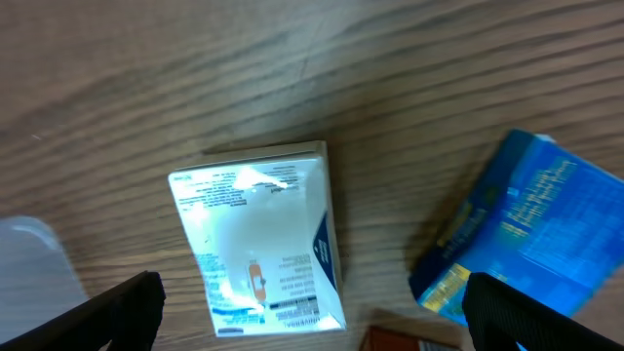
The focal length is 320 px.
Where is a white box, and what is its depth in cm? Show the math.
Location: (252, 198)
Opposite edges: (193, 251), (334, 234)
Apparent size = √((334 - 193)² + (251 - 234)²) = 142 px
Real size ≈ 7.7 cm
Depth = focal length · real size / apparent size = 320 · 7.7 / 142 = 17.4 cm
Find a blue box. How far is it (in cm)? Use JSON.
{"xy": [533, 232], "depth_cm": 16.2}
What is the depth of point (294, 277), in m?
0.18
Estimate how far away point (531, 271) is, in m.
0.17
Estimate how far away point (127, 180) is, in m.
0.21
